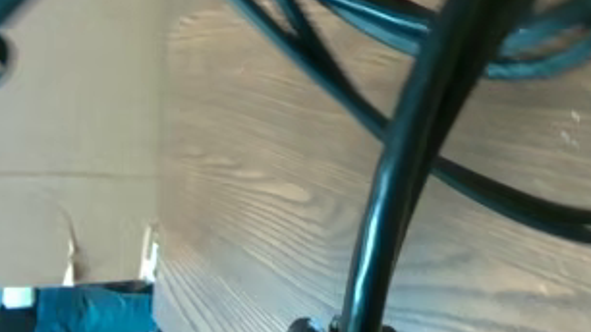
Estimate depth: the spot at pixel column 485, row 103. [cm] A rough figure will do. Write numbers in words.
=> Thirty-three centimetres.
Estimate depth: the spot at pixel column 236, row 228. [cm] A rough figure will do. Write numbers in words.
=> Sixty-five centimetres.
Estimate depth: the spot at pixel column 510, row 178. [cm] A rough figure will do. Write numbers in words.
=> Thirty-one centimetres.
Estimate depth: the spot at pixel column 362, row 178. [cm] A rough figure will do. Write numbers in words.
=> Forty-four centimetres.
